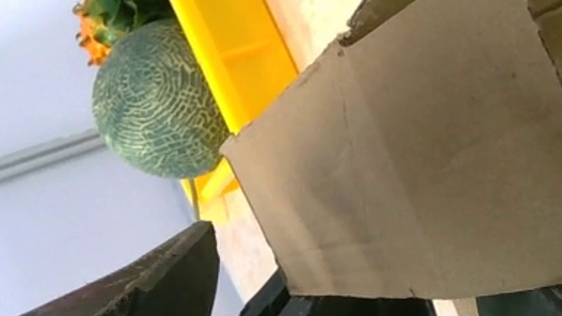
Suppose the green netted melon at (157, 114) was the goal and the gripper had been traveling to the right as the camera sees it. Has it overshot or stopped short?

overshot

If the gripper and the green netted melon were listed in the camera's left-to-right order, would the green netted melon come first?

yes

